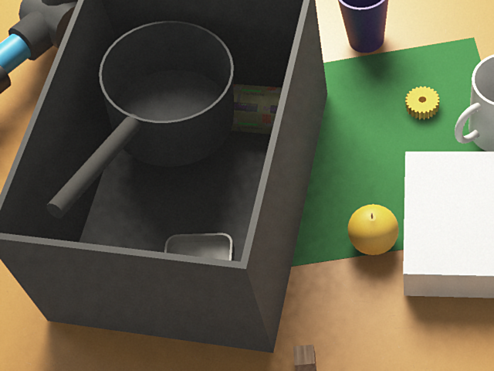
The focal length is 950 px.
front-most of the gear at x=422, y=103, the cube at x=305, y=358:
The cube.
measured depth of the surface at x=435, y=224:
116 centimetres.
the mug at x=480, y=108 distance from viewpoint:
121 centimetres.
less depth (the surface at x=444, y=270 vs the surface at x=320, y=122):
The surface at x=444, y=270.
